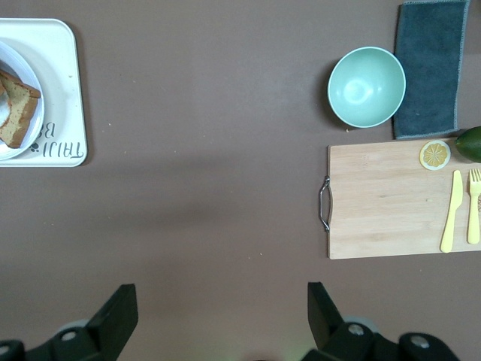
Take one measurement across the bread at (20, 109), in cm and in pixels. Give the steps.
Actual size ≈ 12.0 cm
Edges: (20, 80), (20, 145)
Apparent size = 145 - 80 = 65 px
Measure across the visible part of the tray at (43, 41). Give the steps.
Actual size ≈ 27.1 cm
Edges: (43, 19), (43, 166)
Apparent size = 166 - 19 = 147 px
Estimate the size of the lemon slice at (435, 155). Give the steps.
Actual size ≈ 6.0 cm
Edges: (419, 155), (450, 155)
Apparent size = 450 - 419 = 31 px
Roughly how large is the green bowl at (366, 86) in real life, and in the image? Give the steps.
Actual size ≈ 13.5 cm
Edges: (366, 47), (366, 127)
Apparent size = 127 - 47 = 80 px
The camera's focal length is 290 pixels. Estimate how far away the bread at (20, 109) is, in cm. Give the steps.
Depth = focal length * actual size / apparent size = 290 * 12.0 / 65 = 53.5 cm
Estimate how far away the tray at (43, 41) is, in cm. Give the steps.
Depth = focal length * actual size / apparent size = 290 * 27.1 / 147 = 53.5 cm
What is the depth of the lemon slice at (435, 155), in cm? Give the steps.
Depth = focal length * actual size / apparent size = 290 * 6.0 / 31 = 56.1 cm
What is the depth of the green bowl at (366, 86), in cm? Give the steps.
Depth = focal length * actual size / apparent size = 290 * 13.5 / 80 = 48.9 cm
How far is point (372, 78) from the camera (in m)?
0.526
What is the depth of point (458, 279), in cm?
62.1
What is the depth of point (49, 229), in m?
0.602
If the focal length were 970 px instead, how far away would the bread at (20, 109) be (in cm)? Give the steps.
Depth = focal length * actual size / apparent size = 970 * 12.0 / 65 = 179.1 cm
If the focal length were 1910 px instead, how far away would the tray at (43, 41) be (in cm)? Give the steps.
Depth = focal length * actual size / apparent size = 1910 * 27.1 / 147 = 352.1 cm
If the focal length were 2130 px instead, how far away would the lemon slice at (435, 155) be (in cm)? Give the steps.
Depth = focal length * actual size / apparent size = 2130 * 6.0 / 31 = 412.3 cm
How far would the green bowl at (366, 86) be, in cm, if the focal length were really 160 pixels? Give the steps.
Depth = focal length * actual size / apparent size = 160 * 13.5 / 80 = 27.0 cm
